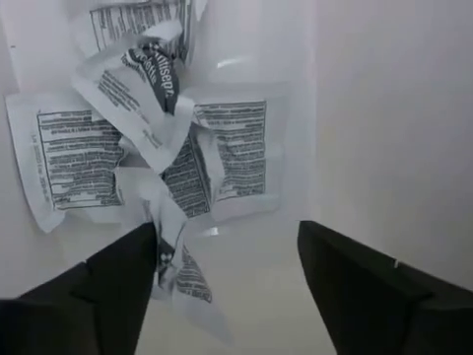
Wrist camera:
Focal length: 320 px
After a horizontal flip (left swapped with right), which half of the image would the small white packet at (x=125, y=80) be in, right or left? right
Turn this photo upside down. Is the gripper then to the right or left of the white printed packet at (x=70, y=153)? left
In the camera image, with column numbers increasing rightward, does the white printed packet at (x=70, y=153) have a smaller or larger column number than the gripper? smaller
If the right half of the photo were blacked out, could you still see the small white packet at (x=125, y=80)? yes
